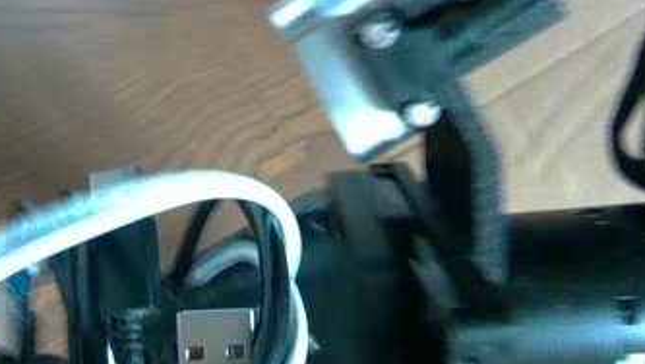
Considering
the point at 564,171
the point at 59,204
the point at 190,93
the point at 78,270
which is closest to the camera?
the point at 78,270

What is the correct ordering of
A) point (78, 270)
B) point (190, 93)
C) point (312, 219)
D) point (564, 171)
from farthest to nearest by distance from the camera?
1. point (564, 171)
2. point (190, 93)
3. point (312, 219)
4. point (78, 270)

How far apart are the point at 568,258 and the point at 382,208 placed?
4.8 cm

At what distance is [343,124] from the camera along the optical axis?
14.1cm

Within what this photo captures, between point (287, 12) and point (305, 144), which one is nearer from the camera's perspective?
point (287, 12)

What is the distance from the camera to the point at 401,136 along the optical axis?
143mm

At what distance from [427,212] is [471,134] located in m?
0.036

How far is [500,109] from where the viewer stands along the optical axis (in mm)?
781

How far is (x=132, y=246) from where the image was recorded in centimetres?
13.1

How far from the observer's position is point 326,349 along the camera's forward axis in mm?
154

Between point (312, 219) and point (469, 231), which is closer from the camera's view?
point (469, 231)

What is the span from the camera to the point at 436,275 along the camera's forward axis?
14.9cm

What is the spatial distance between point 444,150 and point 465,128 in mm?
13

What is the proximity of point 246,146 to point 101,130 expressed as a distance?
0.172m

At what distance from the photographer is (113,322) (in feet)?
0.409

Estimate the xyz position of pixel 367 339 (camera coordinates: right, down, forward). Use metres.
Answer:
(0.010, 0.038, 0.152)

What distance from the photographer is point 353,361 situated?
153 mm

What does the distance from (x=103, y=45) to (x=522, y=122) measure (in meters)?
0.487

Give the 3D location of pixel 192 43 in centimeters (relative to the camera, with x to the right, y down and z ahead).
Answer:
(-13.1, -13.8, 62.6)

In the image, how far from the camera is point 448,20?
0.453 feet

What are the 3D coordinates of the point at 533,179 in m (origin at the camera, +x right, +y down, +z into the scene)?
(0.245, -0.002, 0.789)

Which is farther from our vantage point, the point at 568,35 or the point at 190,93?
the point at 568,35

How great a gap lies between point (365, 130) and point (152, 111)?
418 millimetres
